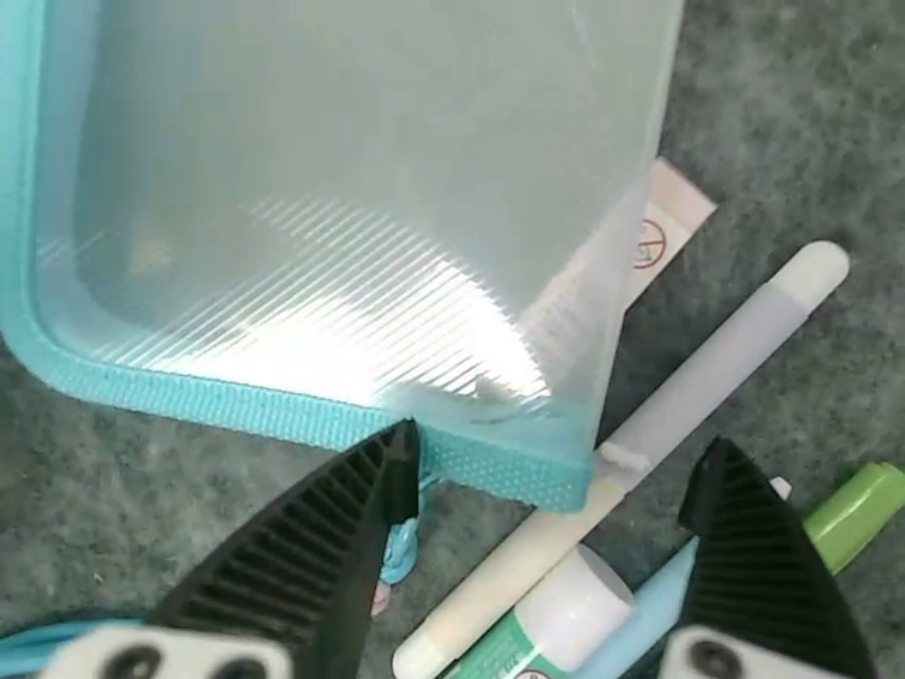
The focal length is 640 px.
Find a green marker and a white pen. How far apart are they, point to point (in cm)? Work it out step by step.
Green marker: at (849, 517), depth ~ 15.1 cm
White pen: at (679, 425), depth ~ 14.4 cm
Difference in the image plane ~ 4.8 cm
Depth difference = 15.1 - 14.4 = 0.7 cm
Straight-line distance = sqrt(difference in the image plane**2 + depth difference**2) = sqrt(4.8**2 + 0.7**2) = 4.9 cm
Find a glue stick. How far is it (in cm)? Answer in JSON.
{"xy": [567, 617], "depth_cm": 14.4}
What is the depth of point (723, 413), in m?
0.153
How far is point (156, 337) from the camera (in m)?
0.145
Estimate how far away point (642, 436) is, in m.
0.145
